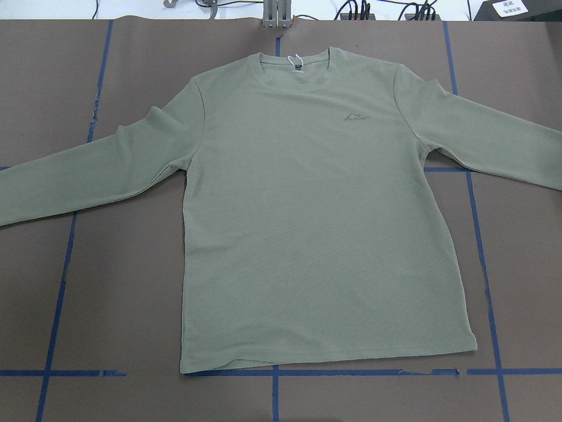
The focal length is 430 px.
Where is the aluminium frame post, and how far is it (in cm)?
(276, 13), 98.7 cm
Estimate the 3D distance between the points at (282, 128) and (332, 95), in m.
0.14
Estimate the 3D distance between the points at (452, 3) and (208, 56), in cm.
71.7
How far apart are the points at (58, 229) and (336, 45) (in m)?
0.73
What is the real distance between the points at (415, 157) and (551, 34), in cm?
50.0
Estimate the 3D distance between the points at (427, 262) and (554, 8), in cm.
82.2
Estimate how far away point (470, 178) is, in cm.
89.7
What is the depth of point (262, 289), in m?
0.81
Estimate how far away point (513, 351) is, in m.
0.78
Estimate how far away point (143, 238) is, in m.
0.85
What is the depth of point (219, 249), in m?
0.83
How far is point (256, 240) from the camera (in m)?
0.84
